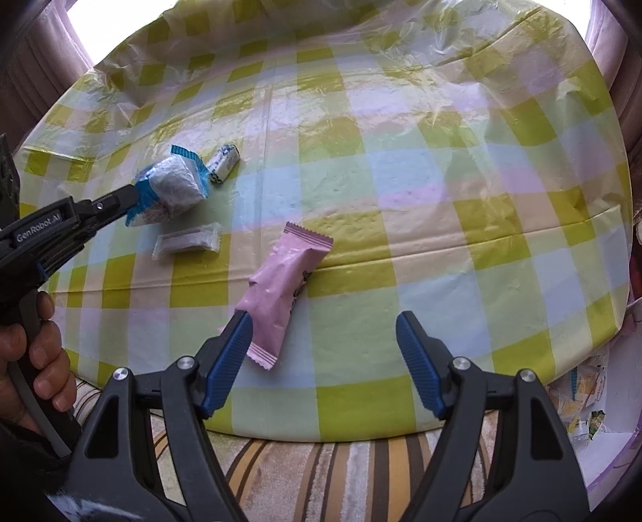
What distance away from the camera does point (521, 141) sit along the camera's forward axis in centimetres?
17.6

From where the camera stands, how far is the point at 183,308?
161 mm

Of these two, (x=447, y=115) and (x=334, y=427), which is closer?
(x=334, y=427)

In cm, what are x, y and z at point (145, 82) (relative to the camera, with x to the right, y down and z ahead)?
(-37.0, -34.5, 31.4)

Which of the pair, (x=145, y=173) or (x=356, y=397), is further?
(x=145, y=173)

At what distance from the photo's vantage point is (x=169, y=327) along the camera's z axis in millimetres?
156

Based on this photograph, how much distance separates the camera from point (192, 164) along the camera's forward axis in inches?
6.66

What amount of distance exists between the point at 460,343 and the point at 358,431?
0.266 feet

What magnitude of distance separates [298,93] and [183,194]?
181 millimetres

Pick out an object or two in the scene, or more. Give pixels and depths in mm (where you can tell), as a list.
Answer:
- pink bar [285, 281]: 136 mm
- bench [401, 181]: 178 mm
- clear packet [189, 243]

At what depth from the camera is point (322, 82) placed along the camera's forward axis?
252mm

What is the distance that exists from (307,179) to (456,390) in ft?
0.565

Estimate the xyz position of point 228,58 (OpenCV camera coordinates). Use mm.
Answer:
(-189, -374, 345)

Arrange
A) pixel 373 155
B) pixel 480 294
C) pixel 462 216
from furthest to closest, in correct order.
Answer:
1. pixel 373 155
2. pixel 462 216
3. pixel 480 294

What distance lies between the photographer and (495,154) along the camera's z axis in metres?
0.175

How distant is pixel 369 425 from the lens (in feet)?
0.378

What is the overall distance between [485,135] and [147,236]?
1.123ft

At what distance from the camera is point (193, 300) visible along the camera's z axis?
0.532 ft
